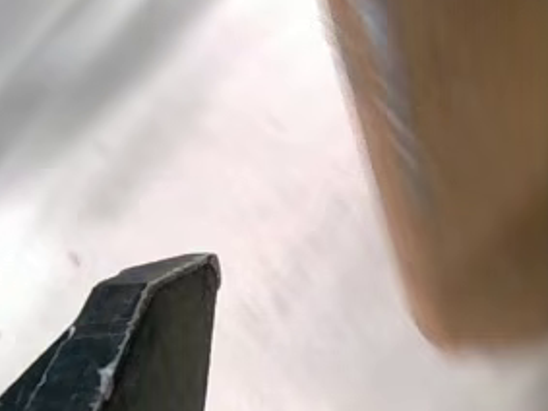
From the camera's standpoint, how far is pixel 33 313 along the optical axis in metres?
0.26

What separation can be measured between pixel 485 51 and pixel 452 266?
0.04 meters

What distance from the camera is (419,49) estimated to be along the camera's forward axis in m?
0.09

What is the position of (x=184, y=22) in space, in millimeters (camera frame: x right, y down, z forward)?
(-33, -69, 303)

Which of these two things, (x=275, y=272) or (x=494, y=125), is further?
(x=275, y=272)

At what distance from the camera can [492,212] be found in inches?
4.18

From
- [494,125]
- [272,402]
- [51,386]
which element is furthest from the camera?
[272,402]

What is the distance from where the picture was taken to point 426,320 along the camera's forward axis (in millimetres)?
131

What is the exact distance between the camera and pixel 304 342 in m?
0.17

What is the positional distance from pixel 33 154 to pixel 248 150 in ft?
0.44

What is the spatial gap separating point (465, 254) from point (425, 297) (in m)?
0.02

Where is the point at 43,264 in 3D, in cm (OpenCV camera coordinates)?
(-7.7, 2.1, 27.0)

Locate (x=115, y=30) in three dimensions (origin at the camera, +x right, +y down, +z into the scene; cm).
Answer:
(-6.6, -7.4, 34.3)

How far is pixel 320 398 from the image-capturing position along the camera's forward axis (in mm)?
155

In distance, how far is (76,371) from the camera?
0.230 feet

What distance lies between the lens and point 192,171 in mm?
242

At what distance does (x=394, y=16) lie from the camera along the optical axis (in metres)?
0.09

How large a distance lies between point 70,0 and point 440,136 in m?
0.34

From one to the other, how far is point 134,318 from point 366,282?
9.4 cm

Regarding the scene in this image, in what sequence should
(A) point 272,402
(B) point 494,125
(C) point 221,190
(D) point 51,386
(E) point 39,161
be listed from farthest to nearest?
(E) point 39,161, (C) point 221,190, (A) point 272,402, (B) point 494,125, (D) point 51,386

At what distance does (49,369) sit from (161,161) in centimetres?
18.8

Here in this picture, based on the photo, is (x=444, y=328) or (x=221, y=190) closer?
(x=444, y=328)

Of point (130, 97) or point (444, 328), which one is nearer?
point (444, 328)
